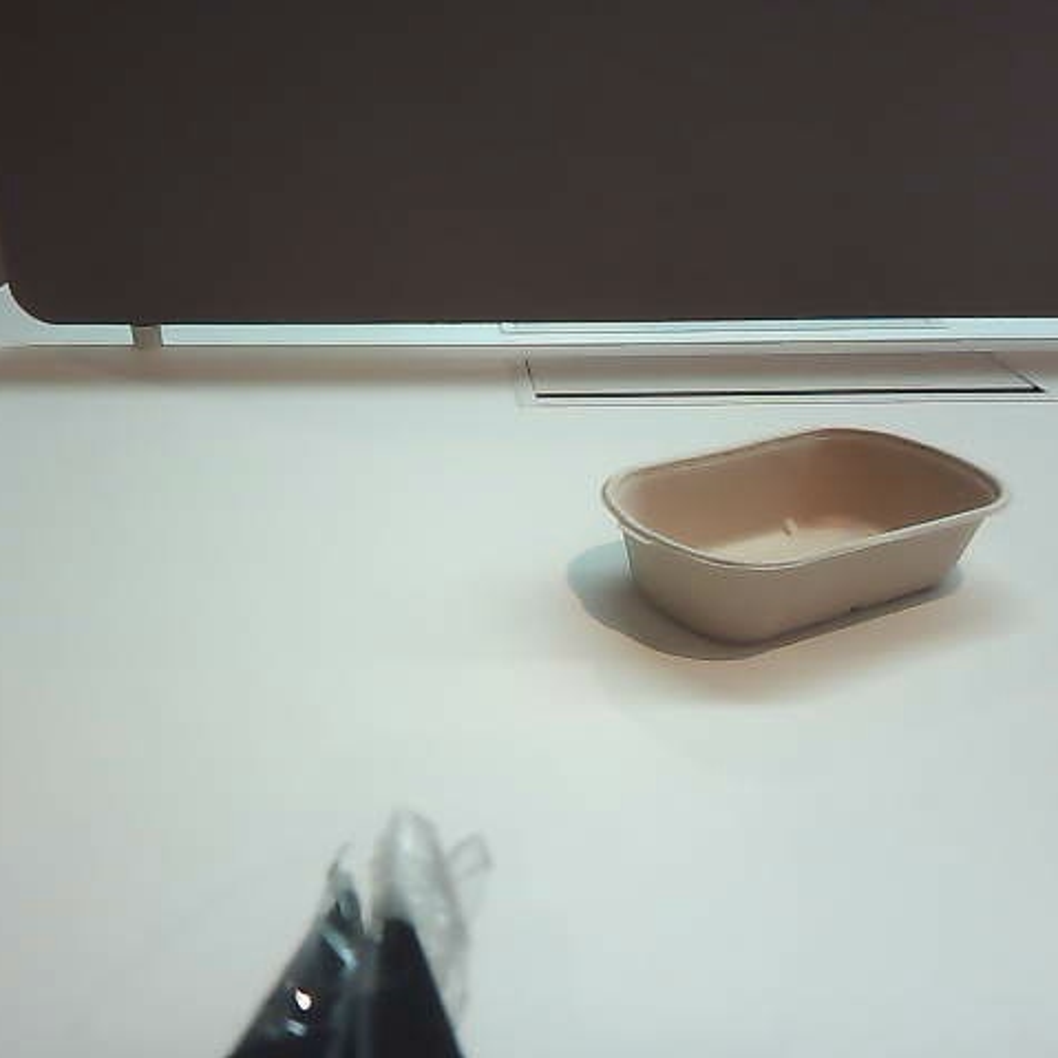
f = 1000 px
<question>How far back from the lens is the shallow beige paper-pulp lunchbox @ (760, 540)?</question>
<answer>52.5 cm from the camera.</answer>
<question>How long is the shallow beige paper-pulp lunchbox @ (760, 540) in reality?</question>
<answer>I'd guess 18.1 cm.</answer>
